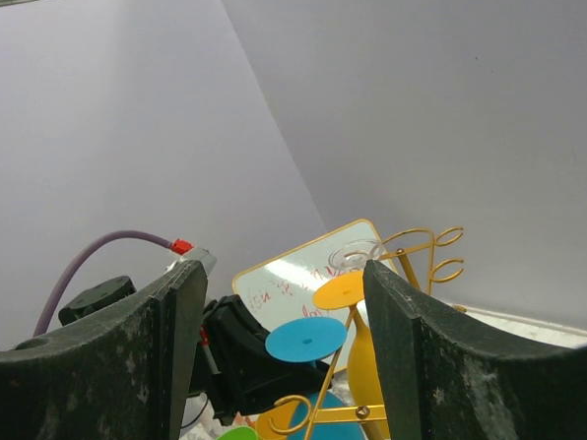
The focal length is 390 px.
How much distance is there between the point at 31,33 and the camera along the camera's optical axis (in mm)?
768

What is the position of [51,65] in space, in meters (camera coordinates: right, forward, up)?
(-0.494, 0.784, 0.316)

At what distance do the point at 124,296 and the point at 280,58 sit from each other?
71.9cm

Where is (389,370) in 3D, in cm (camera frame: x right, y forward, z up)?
(2.7, 10.6, -4.2)

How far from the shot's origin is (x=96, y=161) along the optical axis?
2.683 ft

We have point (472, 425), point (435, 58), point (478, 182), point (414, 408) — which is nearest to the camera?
point (472, 425)

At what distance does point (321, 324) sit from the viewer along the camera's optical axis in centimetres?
36.4

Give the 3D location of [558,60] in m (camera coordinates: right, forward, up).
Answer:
(0.339, 0.483, 0.204)

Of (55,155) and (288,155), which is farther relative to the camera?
(288,155)

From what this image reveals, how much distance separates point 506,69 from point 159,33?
0.742 m

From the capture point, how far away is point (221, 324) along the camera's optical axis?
0.335 meters

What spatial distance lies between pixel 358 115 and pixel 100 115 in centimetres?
54.8

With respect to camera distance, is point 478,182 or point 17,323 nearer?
point 478,182

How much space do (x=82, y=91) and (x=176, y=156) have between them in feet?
0.759

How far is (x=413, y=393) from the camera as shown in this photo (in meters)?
0.084

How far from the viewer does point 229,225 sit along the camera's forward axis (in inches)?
37.77

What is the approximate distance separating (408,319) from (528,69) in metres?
0.565

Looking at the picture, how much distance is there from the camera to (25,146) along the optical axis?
757 millimetres

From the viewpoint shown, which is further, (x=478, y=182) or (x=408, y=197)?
(x=408, y=197)

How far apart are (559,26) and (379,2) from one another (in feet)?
0.910

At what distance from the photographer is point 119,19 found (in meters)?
0.849

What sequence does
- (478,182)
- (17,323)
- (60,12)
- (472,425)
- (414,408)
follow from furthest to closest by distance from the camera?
1. (60,12)
2. (17,323)
3. (478,182)
4. (414,408)
5. (472,425)

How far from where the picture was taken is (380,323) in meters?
0.117
